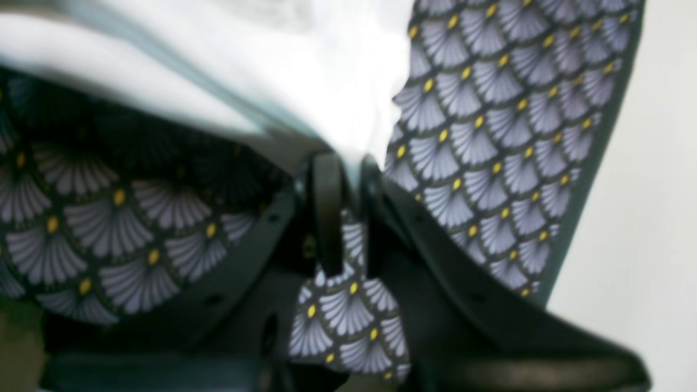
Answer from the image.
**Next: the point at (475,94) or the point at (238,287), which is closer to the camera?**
point at (238,287)

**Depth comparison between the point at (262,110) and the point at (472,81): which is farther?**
point at (472,81)

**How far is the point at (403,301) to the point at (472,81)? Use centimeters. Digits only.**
14.0

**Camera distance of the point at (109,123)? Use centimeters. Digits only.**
12.7

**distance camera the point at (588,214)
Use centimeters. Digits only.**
20.5

